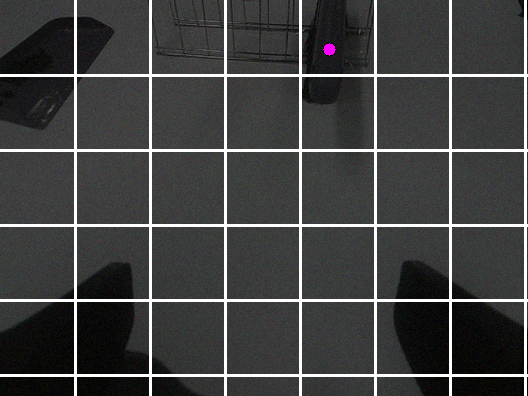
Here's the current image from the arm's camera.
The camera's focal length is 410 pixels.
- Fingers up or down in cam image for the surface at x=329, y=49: Up.
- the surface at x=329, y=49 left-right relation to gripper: Right.
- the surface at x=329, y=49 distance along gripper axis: 27.9 centimetres.
